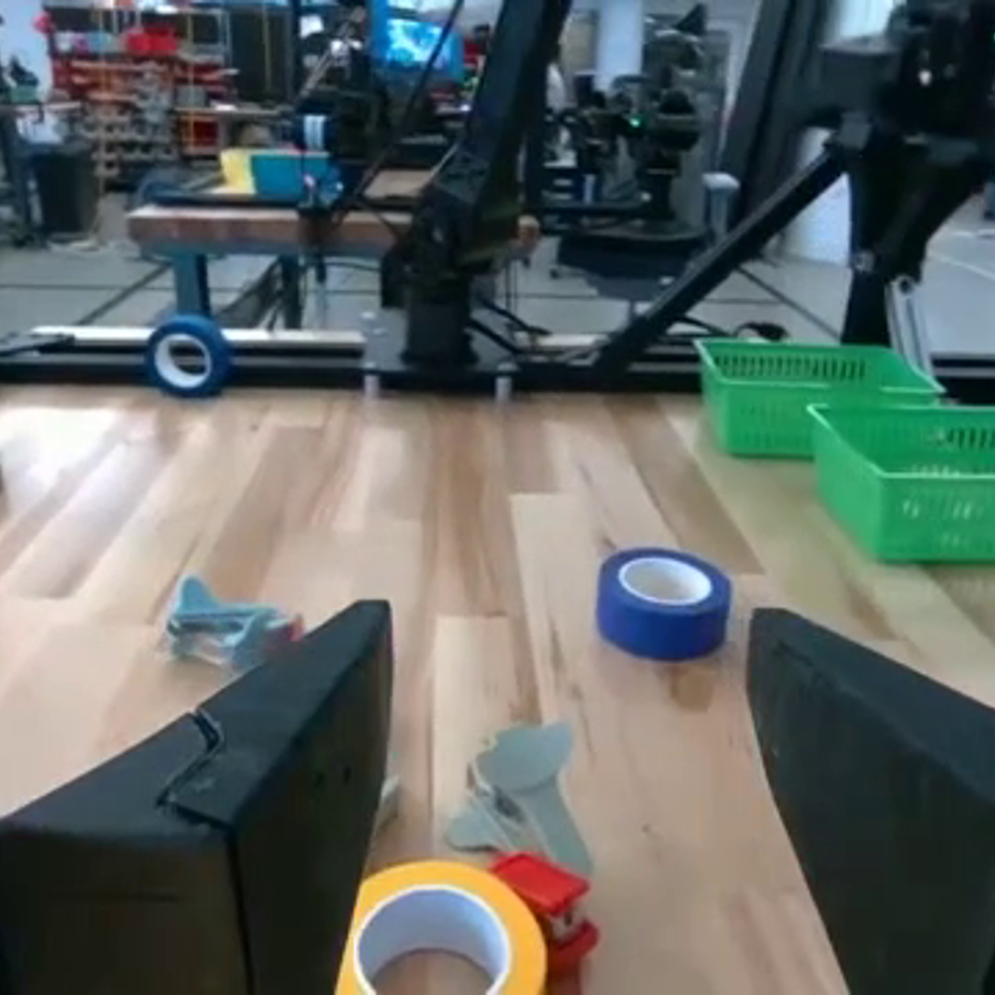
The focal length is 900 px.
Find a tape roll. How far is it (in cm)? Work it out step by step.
Position in the image: (661, 590)
Opposite edges: (598, 603), (731, 603)
Size in the image = 731 - 598 = 133 px
Physical size ≈ 6.0 cm
Distance from the camera = focal length · physical size / size in the image = 900 · 6.0 / 133 = 40.6 cm
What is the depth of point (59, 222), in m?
4.01
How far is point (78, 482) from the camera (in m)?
0.57
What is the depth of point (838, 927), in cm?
8.7
